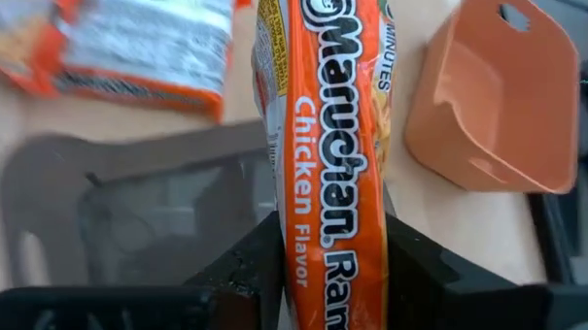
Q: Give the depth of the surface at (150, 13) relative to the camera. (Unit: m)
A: roughly 0.224 m
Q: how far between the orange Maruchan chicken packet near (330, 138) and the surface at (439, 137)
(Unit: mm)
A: roughly 230 mm
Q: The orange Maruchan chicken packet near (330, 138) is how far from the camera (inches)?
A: roughly 3.0 in
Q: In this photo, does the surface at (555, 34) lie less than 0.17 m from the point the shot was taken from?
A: no
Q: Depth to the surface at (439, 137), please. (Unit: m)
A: roughly 0.272 m
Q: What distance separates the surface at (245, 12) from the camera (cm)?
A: roughly 29.5 cm
